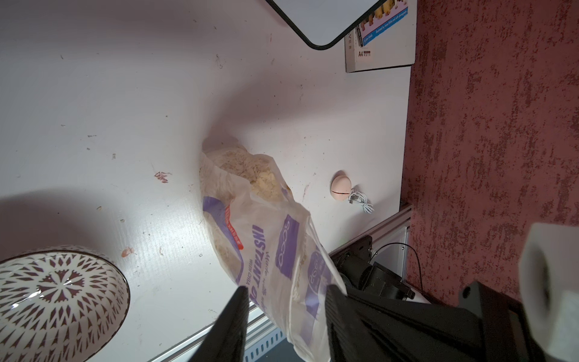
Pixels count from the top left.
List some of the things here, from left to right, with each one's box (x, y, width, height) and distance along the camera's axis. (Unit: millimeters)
- pink computer mouse: [331, 175, 21, 26], 420 mm
- white paper box: [344, 0, 73, 73], 437 mm

